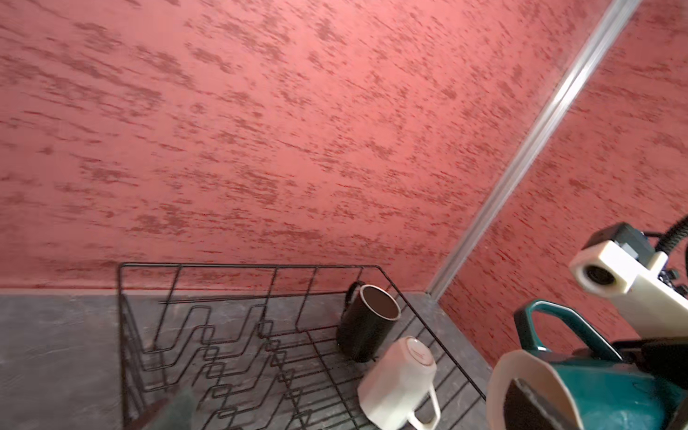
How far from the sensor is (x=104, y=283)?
47.1 centimetres

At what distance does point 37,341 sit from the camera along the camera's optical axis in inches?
14.58

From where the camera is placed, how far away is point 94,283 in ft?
1.520

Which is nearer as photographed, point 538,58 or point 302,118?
point 302,118

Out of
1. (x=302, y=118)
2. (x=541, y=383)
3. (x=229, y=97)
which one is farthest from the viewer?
(x=302, y=118)

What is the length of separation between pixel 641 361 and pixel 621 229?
9.3cm

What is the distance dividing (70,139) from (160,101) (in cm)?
10.6

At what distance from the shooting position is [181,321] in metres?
0.479

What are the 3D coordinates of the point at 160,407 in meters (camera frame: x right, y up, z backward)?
(-0.047, -0.046, -0.081)

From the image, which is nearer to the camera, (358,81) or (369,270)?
(358,81)

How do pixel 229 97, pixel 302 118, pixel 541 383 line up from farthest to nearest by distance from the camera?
pixel 302 118
pixel 229 97
pixel 541 383

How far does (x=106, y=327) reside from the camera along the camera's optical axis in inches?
16.55

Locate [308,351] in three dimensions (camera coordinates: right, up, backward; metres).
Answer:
(-0.061, -0.222, -0.543)

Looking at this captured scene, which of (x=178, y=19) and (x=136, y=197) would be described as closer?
(x=178, y=19)

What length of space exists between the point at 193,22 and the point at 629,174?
2.794ft

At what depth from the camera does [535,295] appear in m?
0.771

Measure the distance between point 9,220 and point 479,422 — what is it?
789mm

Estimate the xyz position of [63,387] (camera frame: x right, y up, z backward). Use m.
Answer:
(-0.307, -0.177, -0.345)

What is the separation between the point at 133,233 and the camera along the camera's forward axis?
460 mm

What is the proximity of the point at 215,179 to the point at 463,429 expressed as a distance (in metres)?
0.589

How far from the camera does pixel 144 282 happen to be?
1.651 ft

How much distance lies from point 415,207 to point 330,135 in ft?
1.005

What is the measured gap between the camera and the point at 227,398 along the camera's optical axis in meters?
0.413
